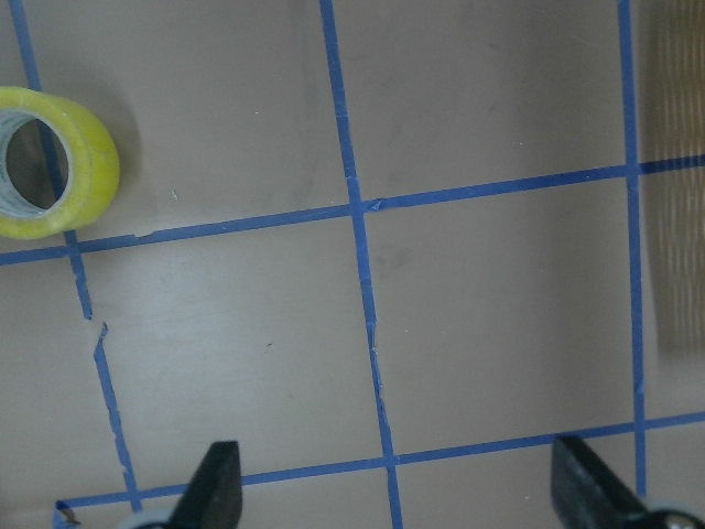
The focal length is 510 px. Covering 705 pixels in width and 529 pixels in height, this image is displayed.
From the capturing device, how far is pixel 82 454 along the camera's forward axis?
47.4cm

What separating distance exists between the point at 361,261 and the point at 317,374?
11.1 cm

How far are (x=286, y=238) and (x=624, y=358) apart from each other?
0.33 metres

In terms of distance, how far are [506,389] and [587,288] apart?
0.384 ft

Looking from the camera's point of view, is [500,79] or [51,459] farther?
[51,459]

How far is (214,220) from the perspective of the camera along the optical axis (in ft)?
1.43

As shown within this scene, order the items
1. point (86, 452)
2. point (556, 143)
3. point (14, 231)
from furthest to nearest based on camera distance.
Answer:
point (86, 452) > point (556, 143) > point (14, 231)

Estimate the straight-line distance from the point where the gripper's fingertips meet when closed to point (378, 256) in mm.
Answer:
293

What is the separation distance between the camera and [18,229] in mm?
384

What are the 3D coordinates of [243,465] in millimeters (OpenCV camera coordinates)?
(-104, 189, 481)

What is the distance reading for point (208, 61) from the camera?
1.348 ft

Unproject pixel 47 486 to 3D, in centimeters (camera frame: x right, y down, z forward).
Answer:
(-28.9, 20.9, 48.0)

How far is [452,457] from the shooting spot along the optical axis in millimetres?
484

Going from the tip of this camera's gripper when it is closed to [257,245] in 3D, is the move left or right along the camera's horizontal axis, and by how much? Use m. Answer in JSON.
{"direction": "left", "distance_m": 0.096}

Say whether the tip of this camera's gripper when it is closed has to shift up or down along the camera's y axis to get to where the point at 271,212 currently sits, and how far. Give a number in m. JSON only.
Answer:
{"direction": "up", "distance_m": 0.102}

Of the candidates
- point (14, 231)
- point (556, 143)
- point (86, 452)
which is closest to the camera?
point (14, 231)

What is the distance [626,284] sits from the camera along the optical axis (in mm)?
456

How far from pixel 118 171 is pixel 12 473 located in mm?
306

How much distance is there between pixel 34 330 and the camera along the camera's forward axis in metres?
0.45

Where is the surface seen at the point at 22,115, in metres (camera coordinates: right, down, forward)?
(-0.255, -0.115, 0.390)

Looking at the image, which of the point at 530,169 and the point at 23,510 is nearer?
the point at 530,169

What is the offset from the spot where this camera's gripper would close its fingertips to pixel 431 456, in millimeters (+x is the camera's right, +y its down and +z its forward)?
(60, 124, 323)

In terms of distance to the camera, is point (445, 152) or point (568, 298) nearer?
point (445, 152)

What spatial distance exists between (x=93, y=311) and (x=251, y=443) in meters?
0.18

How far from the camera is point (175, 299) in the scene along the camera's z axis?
44.8 cm

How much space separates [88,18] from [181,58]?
0.08 metres

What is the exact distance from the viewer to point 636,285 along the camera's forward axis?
456mm
